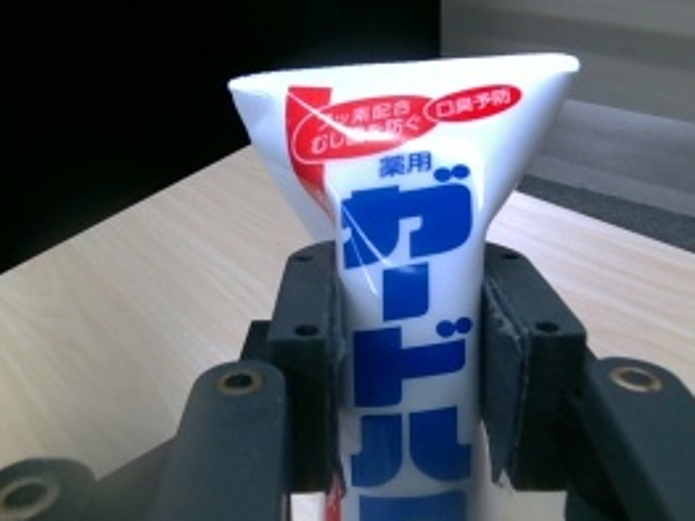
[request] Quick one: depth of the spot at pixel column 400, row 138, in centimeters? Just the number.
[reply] 8.6
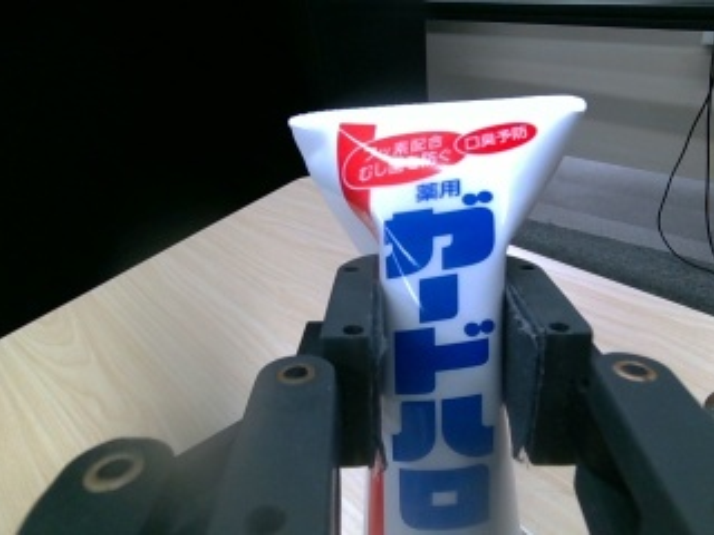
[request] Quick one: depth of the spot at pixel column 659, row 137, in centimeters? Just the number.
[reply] 123.1
